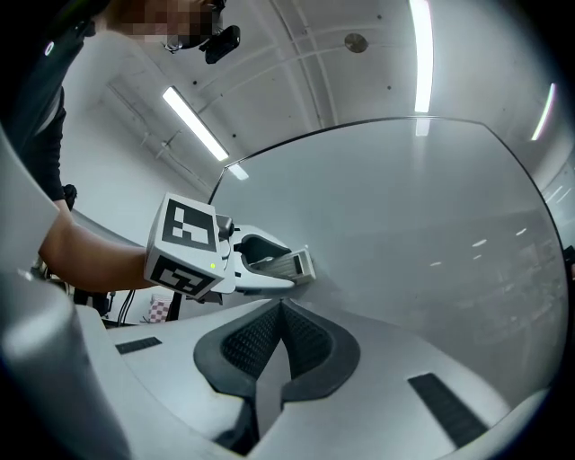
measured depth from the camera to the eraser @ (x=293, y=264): 21.1 centimetres
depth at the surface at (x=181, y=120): 145.4 centimetres
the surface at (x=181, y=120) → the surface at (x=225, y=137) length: 84.8 centimetres
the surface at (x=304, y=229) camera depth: 28.8 centimetres
